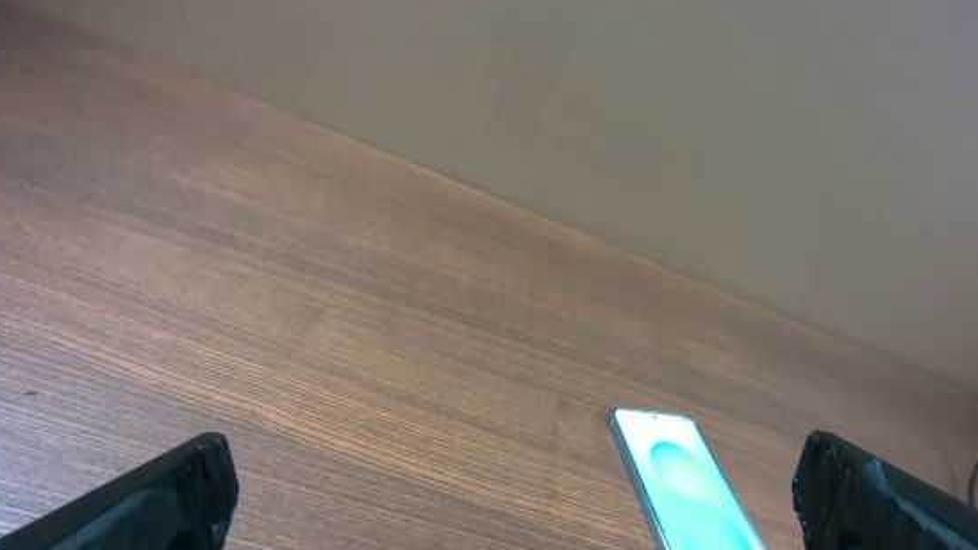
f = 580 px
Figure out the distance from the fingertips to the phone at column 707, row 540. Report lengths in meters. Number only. 0.291
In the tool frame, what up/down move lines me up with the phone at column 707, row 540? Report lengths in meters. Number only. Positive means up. -0.220
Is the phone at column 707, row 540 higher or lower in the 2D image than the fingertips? lower
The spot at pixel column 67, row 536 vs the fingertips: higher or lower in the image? lower
